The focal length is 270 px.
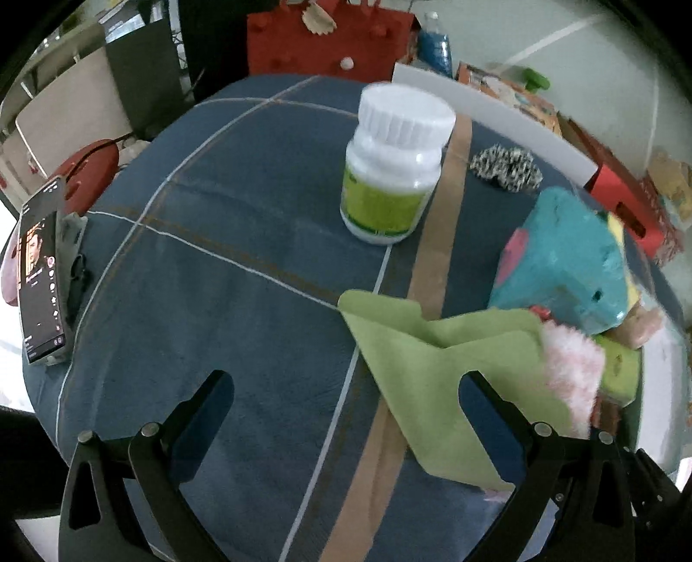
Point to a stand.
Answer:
(68, 241)

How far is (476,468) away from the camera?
0.328 ft

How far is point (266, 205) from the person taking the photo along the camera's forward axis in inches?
7.26

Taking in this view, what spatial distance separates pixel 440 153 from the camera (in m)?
0.123

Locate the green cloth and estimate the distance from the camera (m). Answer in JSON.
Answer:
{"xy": [437, 372], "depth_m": 0.121}

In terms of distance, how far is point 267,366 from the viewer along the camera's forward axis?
0.141m

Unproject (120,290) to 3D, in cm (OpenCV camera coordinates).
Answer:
(-16.4, -0.5, 14.3)

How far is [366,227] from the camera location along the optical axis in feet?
0.543

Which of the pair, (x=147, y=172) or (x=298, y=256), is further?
(x=147, y=172)

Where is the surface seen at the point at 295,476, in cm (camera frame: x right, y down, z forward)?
(-2.7, 9.6, 11.7)

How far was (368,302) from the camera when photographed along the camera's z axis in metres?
0.160

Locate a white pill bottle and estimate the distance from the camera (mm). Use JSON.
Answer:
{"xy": [394, 164], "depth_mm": 122}

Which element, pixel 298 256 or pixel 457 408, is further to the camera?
pixel 298 256

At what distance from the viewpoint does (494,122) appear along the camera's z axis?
31.0cm

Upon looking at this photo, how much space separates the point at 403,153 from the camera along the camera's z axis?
0.115 m

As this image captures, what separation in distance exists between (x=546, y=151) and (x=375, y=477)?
50.8cm

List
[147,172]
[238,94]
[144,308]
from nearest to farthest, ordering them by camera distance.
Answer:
[144,308] → [147,172] → [238,94]

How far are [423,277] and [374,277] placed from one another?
34mm

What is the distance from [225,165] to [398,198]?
0.529 ft

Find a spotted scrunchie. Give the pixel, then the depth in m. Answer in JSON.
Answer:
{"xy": [506, 167], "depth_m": 0.209}

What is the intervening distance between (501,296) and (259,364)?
0.504 feet
